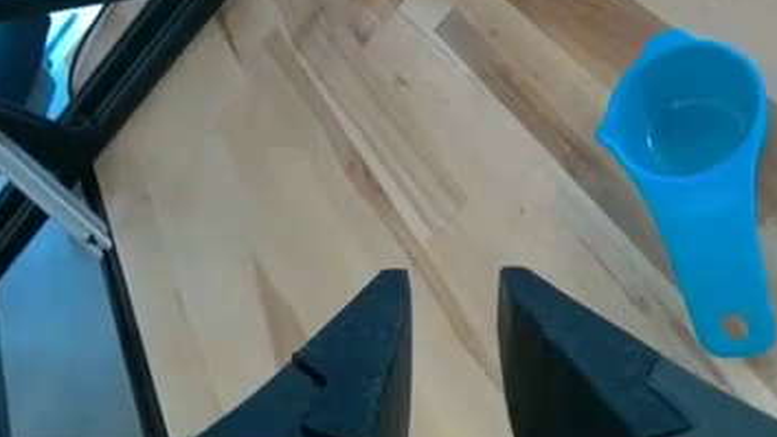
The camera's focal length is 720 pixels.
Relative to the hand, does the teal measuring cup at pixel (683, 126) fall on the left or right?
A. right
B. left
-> A. right
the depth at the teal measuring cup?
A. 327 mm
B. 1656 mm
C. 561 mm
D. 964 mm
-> A. 327 mm
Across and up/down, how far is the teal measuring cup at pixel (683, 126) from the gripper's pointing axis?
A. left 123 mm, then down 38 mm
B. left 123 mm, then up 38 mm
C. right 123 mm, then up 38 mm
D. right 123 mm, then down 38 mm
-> D. right 123 mm, then down 38 mm
